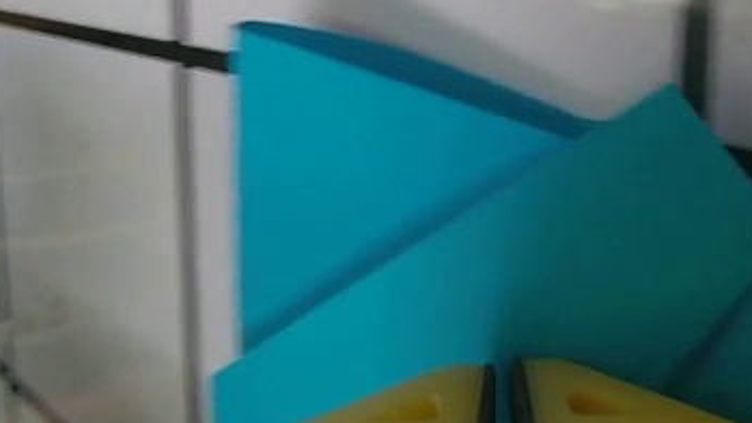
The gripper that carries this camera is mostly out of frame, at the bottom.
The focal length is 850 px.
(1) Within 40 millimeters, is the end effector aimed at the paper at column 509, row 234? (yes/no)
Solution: Yes
